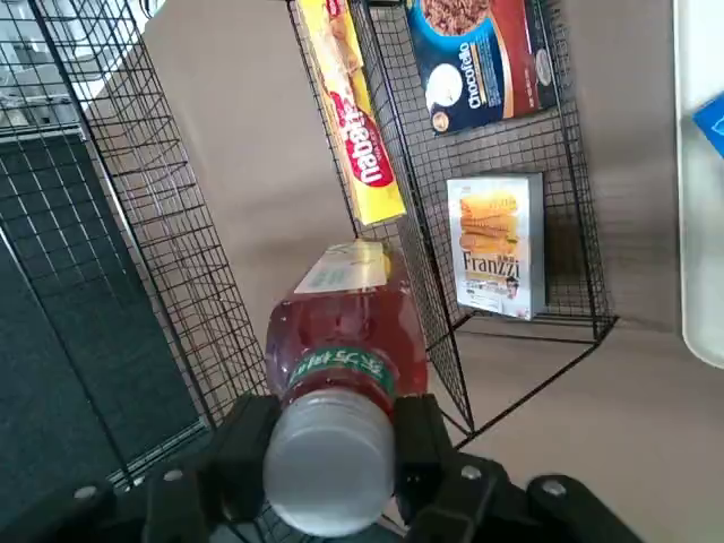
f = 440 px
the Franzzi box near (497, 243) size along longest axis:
16.1 cm.
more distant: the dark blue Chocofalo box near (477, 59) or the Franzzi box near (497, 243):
The Franzzi box.
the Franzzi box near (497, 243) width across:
10.3 cm.
